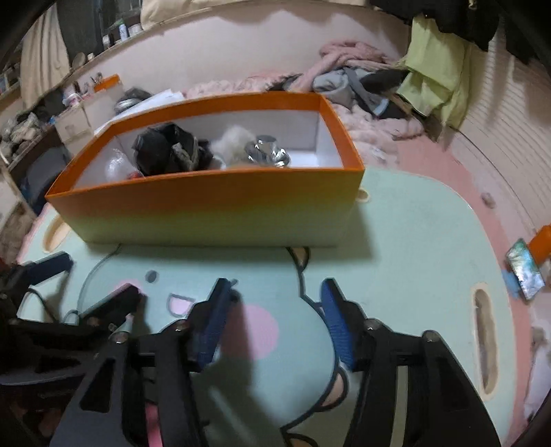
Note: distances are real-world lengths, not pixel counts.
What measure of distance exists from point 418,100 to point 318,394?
0.991 m

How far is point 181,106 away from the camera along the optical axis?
0.171 m

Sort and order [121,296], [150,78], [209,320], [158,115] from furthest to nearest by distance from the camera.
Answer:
[150,78] > [158,115] > [121,296] > [209,320]

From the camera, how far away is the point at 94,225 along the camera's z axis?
0.410 ft

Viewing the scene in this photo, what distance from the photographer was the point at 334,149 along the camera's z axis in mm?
141

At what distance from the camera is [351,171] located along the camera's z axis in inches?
3.68

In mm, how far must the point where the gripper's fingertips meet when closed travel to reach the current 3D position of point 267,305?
14

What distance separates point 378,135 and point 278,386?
1.677 ft

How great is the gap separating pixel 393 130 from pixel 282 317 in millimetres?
766

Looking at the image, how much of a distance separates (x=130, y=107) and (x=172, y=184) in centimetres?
143.7

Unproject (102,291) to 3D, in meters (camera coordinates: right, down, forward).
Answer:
(-0.133, 0.047, 0.119)

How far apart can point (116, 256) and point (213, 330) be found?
0.122 m

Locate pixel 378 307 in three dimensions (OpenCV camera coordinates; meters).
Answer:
(0.065, 0.048, 0.114)

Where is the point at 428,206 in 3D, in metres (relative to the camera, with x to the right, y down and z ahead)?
(0.152, -0.024, 0.168)

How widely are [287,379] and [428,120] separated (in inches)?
41.24

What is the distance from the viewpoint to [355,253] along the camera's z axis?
139mm

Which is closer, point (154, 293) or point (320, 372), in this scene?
point (320, 372)

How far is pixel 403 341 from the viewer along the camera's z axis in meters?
0.060

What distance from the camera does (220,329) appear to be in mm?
89

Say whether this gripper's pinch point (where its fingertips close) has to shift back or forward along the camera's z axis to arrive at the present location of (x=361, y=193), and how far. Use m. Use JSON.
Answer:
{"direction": "forward", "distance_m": 0.049}

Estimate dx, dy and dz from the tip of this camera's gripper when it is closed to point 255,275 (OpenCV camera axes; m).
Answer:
(-0.013, -0.008, 0.002)

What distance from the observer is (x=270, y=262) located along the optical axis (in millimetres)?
137

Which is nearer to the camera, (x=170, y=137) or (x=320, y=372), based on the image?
(x=320, y=372)

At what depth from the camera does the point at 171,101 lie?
2.712 feet

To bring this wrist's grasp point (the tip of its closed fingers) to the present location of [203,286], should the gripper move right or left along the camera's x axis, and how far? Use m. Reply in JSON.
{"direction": "left", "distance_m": 0.046}

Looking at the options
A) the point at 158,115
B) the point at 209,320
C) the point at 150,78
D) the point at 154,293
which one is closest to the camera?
the point at 209,320

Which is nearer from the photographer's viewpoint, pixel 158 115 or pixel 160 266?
pixel 160 266
